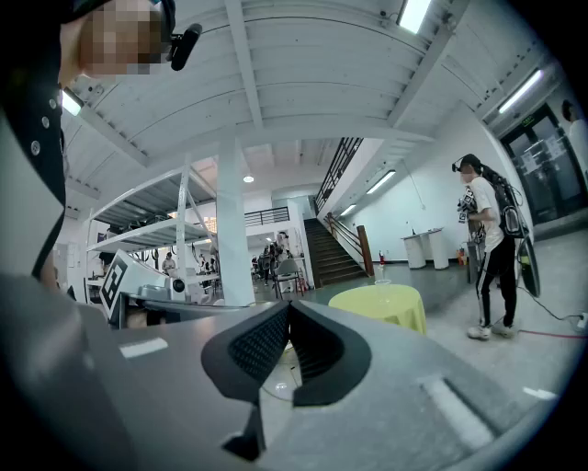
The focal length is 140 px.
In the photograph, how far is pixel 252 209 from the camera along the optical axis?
7663 millimetres

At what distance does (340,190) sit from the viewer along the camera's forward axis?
3944 millimetres

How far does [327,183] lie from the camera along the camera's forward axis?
5.57 m

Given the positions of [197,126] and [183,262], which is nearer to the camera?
[183,262]

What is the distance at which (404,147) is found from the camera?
7.323 feet

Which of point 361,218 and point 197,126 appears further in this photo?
point 361,218

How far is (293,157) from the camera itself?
7142 mm

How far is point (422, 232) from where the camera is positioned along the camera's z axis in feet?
8.33

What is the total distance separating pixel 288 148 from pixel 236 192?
644.7 cm

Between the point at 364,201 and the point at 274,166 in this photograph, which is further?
the point at 274,166

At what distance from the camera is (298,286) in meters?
3.16

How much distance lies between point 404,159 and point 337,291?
344.6 centimetres

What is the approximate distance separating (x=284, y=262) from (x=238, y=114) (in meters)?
2.41

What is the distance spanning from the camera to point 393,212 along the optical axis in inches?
134.14

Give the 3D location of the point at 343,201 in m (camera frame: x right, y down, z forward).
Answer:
(1.712, -1.093, 4.492)

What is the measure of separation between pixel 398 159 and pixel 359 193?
1.88 metres

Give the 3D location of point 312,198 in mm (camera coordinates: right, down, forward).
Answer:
(1209, -2103, 8150)
